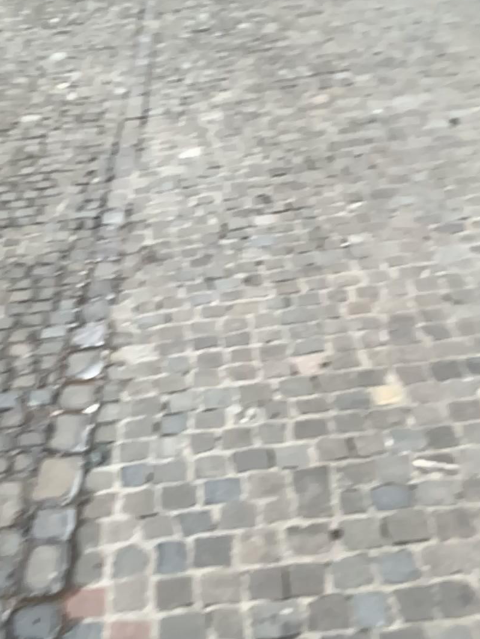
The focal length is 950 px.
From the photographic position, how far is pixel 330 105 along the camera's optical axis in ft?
16.1

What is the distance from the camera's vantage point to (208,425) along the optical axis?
2642 millimetres

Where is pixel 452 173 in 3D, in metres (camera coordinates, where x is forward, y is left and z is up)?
(3.95, -0.87, 0.61)

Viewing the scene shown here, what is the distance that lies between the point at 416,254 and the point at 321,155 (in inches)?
43.9

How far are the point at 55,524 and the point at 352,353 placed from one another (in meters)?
1.03

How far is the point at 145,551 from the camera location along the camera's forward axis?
2.23m

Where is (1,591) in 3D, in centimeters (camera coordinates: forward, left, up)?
(216, 55, -62)

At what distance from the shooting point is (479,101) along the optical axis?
4766 mm

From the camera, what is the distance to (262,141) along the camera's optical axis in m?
4.55

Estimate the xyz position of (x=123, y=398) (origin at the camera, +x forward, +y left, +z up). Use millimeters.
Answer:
(2806, 347, -233)

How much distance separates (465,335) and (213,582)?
1.17 m

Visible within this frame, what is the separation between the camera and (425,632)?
194cm

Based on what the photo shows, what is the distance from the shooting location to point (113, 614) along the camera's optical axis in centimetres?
207

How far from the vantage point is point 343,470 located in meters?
2.40

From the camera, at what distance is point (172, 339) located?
306 cm

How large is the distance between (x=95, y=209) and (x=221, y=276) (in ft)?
3.06
